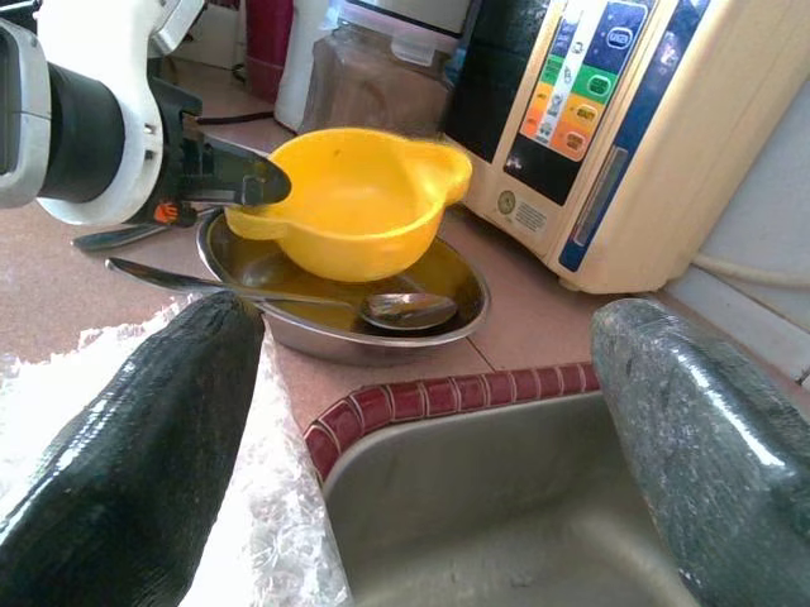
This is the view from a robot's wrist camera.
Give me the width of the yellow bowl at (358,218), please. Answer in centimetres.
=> 11.0
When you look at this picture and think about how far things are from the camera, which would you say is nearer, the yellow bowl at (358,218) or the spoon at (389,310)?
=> spoon
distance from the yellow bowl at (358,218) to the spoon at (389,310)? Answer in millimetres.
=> 92
